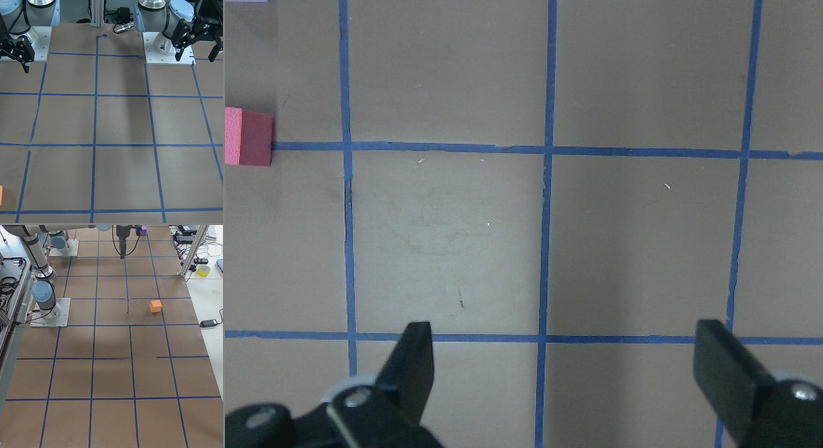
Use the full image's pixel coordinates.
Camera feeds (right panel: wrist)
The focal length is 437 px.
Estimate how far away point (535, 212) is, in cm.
53.5
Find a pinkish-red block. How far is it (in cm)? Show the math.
Location: (247, 137)
Edges: (247, 165), (250, 110)
Size in the image = sqrt((250 - 247)^2 + (165 - 110)^2) = 55 px
True size ≈ 5.9 cm
Distance from the camera = focal length * true size / size in the image = 437 * 5.9 / 55 = 46.9 cm
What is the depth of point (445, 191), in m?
0.528
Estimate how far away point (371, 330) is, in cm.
54.9
